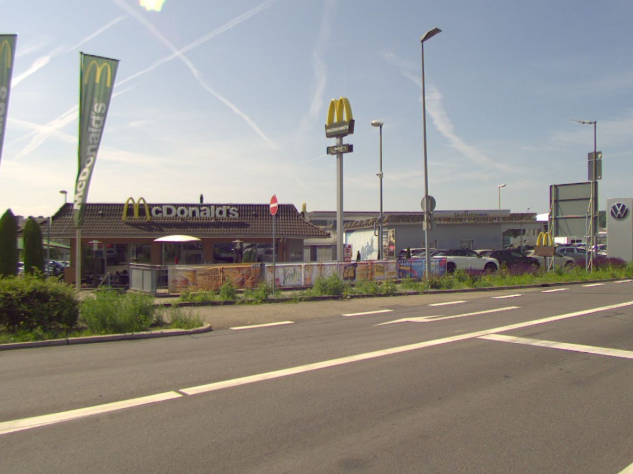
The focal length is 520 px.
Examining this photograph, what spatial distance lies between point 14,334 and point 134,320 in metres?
1.87

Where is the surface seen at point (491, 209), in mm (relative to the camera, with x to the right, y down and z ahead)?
(14311, -2208, 43055)

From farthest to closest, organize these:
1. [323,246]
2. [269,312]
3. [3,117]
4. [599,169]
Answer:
[323,246]
[599,169]
[3,117]
[269,312]

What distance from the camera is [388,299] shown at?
15042 mm

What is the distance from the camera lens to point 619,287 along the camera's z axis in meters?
17.9

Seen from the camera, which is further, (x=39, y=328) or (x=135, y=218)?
(x=135, y=218)

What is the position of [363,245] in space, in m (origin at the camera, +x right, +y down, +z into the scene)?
(4.52, 0.77, 50.47)

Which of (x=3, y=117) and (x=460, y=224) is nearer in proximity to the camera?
(x=3, y=117)

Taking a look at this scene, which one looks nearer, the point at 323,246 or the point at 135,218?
the point at 135,218

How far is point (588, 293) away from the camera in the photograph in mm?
16025

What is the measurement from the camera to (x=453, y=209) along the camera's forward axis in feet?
140

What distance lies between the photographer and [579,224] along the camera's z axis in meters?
24.7

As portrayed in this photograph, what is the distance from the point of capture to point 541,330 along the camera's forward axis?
30.0 ft

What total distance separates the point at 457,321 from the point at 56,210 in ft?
81.0

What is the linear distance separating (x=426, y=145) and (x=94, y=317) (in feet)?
42.9

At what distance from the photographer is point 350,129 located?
43529 mm

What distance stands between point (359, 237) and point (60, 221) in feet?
99.2

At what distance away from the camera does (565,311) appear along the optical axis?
38.3 feet

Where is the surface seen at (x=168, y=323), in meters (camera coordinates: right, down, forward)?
(-2.72, 1.54, 9.59)

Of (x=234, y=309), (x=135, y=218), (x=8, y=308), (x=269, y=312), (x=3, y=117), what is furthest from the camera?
(x=135, y=218)

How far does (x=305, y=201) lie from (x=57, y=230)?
13.9 meters

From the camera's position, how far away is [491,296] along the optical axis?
15.7m

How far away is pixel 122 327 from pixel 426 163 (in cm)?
1268
